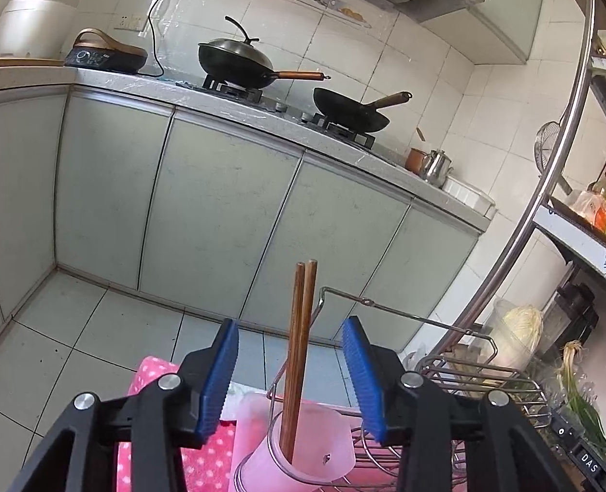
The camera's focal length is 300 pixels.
Looking at this photo, would you say the point at [425, 481] is nearer to the camera than the pale pink plastic cup at [320, 450]?
Answer: yes
How far is the point at [319, 464] from where the picture was taken?
Answer: The depth is 0.156 meters.
Would the point at [421, 42] be more than 0.6 meters from the camera in this shot?
Answer: yes
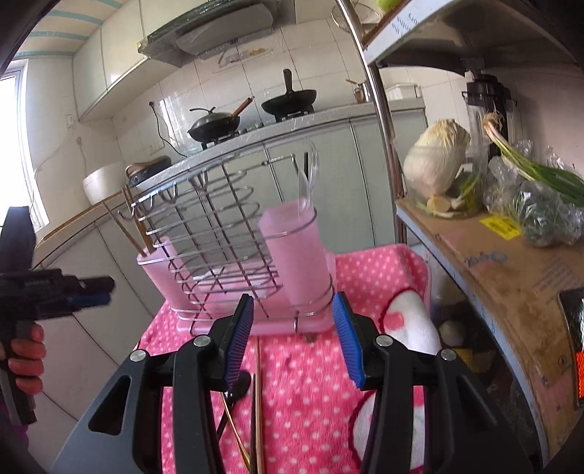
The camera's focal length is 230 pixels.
Looking at this photo, would you say the metal shelf pole at [382, 120] is nearer to the camera than the point at [342, 245]?
Answer: yes
How far is the point at [359, 245] from where the picture was taken?
Answer: The depth is 1.141 meters.
Would the point at [322, 179] be more than 0.56 meters from the camera in this shot?
Answer: yes
